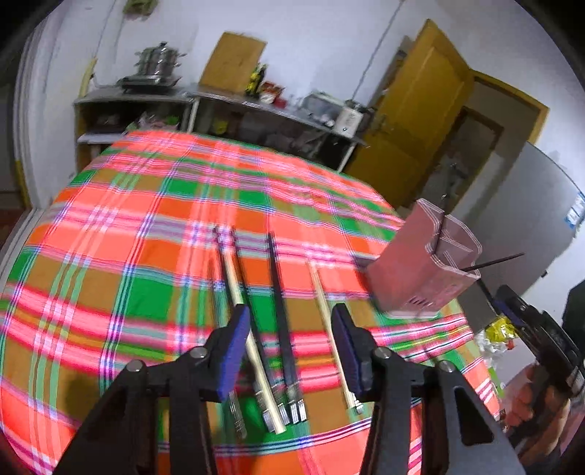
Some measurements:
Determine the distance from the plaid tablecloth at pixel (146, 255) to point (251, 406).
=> 7.1 in
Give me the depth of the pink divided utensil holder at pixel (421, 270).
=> 9.4 in
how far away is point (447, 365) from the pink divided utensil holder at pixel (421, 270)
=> 8.0 in
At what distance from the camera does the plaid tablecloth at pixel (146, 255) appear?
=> 8.1 in
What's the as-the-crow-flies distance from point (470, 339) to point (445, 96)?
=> 75.0 in
